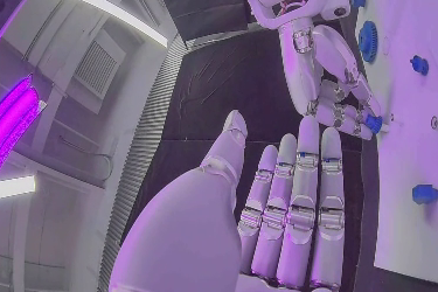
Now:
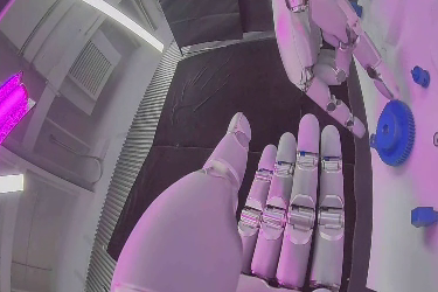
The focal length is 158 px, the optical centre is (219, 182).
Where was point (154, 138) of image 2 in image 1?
[163, 132]
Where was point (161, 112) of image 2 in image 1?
[169, 107]
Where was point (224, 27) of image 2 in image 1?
[228, 19]
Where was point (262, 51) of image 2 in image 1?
[266, 42]
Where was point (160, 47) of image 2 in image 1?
[164, 42]
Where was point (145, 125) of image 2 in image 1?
[153, 120]
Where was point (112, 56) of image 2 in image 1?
[117, 54]
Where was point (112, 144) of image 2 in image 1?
[121, 140]
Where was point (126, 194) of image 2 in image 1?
[137, 189]
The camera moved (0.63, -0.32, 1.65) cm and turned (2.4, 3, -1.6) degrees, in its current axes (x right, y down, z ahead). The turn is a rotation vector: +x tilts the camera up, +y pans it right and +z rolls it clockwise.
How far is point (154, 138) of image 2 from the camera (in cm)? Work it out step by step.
In image 1: (163, 132)
Lens distortion: too large to triangulate
Depth ≈ 119.8 cm
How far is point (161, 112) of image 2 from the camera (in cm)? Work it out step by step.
In image 1: (169, 107)
Lens distortion: too large to triangulate
Depth ≈ 127.4 cm
